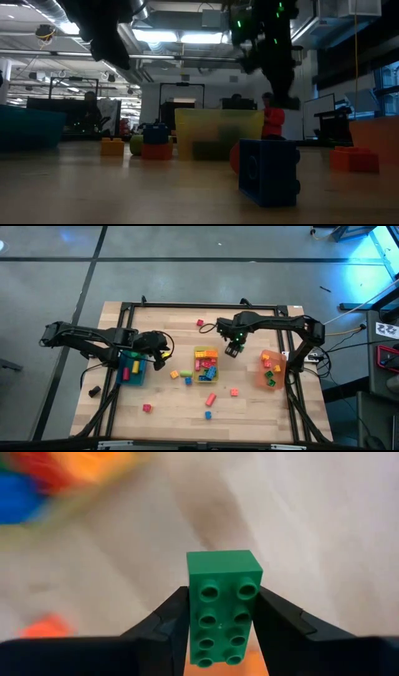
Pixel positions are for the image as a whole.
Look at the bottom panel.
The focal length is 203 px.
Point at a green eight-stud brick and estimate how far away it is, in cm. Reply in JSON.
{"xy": [223, 607], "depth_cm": 9.7}
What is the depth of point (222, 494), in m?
0.18
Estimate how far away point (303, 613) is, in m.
0.07
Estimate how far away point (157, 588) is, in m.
0.22
